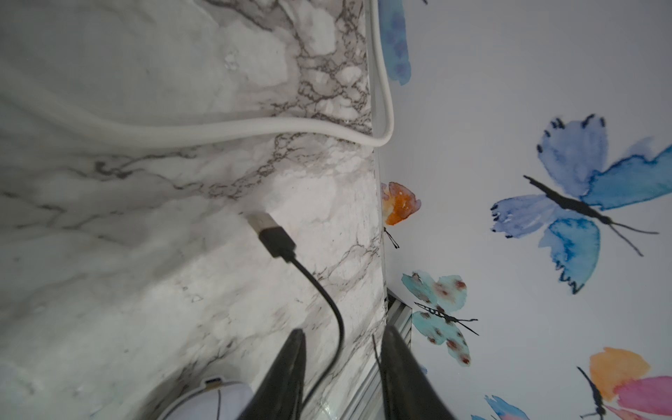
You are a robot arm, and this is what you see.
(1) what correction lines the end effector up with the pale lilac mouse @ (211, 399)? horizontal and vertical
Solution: You point straight at the pale lilac mouse @ (211, 399) after moving 68 mm to the left and 52 mm down.
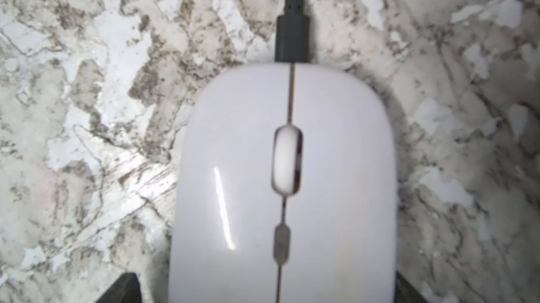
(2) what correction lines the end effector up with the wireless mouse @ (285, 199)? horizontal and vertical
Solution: You point straight at the wireless mouse @ (285, 199) after moving 8 mm to the right and 37 mm up.
